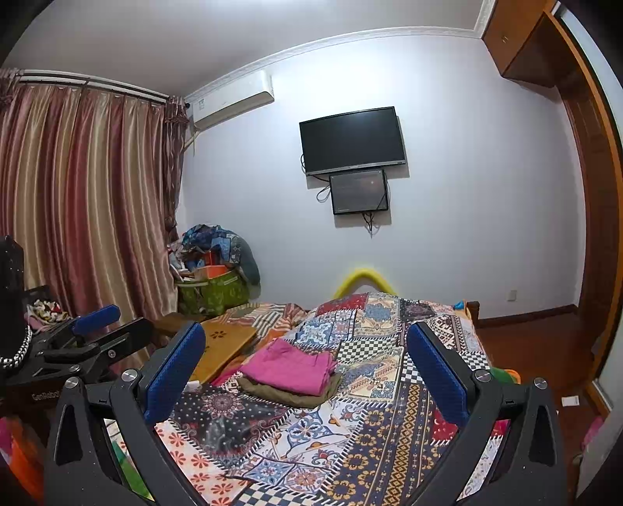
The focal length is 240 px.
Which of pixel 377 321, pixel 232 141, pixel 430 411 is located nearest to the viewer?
pixel 430 411

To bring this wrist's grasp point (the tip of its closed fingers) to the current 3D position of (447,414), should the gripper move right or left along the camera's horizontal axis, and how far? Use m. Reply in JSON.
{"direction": "right", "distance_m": 0.053}

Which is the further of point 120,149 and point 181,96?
point 181,96

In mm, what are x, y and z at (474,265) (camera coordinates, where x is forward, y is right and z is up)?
(1465, 1263, -55)

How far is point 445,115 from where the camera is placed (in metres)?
1.315

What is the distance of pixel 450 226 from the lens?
1.486 m

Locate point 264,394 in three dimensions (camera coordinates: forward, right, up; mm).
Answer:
(545, -103, -350)

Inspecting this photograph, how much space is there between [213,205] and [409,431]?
2.235 metres

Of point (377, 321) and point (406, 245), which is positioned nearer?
point (377, 321)

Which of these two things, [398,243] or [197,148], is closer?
[398,243]

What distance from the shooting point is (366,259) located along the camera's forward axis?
5.744ft

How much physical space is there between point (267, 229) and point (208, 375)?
140.7cm

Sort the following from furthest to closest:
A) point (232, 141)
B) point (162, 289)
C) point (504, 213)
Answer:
point (232, 141) > point (162, 289) > point (504, 213)

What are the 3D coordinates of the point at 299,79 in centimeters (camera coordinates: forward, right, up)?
(162.0, -4.4, 150.5)

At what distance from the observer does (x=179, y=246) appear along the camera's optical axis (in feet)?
6.383

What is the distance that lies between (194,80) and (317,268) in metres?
2.209

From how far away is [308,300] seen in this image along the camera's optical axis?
6.461 ft

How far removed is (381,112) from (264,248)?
1.425 metres

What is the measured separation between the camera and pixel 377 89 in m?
1.442

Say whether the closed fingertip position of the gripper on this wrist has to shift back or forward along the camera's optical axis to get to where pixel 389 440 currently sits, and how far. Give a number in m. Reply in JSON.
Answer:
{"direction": "forward", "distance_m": 0.213}

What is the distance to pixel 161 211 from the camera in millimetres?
1908

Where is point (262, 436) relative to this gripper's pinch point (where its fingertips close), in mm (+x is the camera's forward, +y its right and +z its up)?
(279, -92, -346)

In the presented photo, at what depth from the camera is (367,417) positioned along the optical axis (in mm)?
419

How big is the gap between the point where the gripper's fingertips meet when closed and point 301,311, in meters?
1.191

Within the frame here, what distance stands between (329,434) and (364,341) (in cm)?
43.5

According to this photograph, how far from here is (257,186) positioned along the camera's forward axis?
1939 millimetres

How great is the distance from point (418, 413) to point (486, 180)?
66.16 inches
